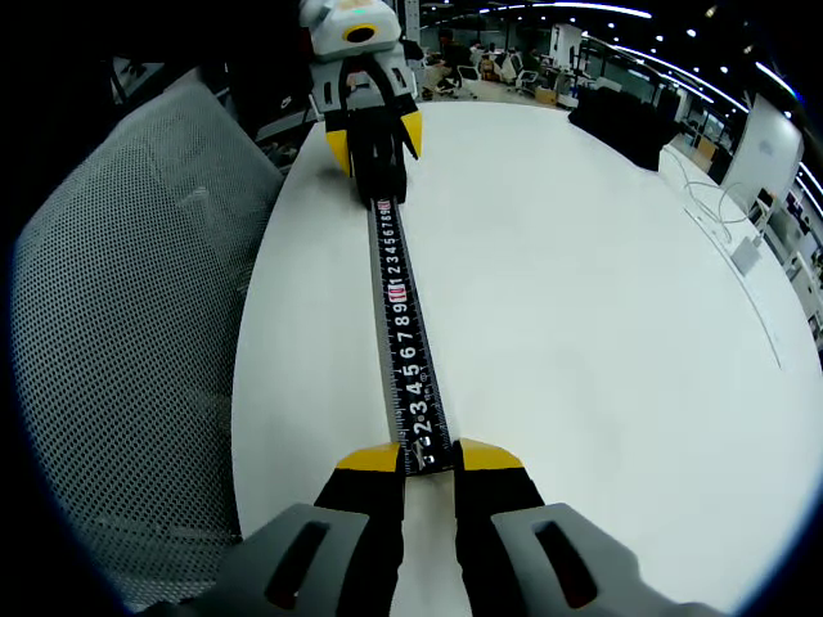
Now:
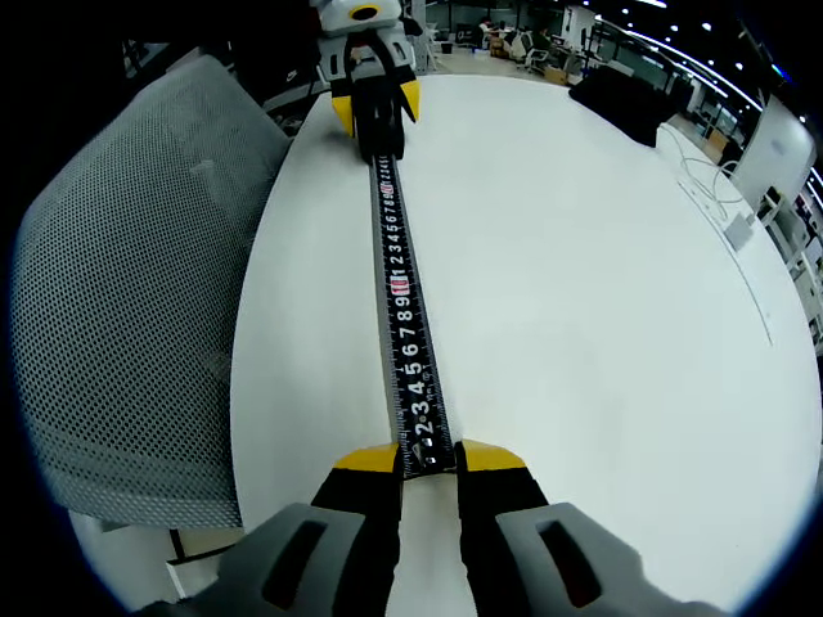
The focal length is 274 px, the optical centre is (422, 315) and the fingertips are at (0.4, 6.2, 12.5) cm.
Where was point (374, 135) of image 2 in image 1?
[373, 176]
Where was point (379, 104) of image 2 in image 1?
[378, 141]
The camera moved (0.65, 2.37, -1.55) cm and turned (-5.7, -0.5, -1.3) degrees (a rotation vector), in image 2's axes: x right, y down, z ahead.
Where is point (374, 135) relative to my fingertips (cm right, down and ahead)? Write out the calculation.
In image 1: (373, 176)
Lens distortion: too large to triangulate
Estimated depth ≈ 21.0 cm
Right of the camera ≈ -4.4 cm
Down from the camera ≈ -16.6 cm
From the fingertips = (right, down, depth) − fingertips = (-4.4, -16.6, 21.0) − (0.4, 6.2, 12.5) = (-4.8, -22.8, 8.5) cm
Is that point where the fingertips would close? no
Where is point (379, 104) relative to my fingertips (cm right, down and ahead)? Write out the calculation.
In image 1: (378, 141)
Lens distortion: too large to triangulate
Estimated depth ≈ 19.0 cm
Right of the camera ≈ -3.8 cm
Down from the camera ≈ -19.0 cm
From the fingertips = (right, down, depth) − fingertips = (-3.8, -19.0, 19.0) − (0.4, 6.2, 12.5) = (-4.2, -25.2, 6.5) cm
Is that point where the fingertips would close? no
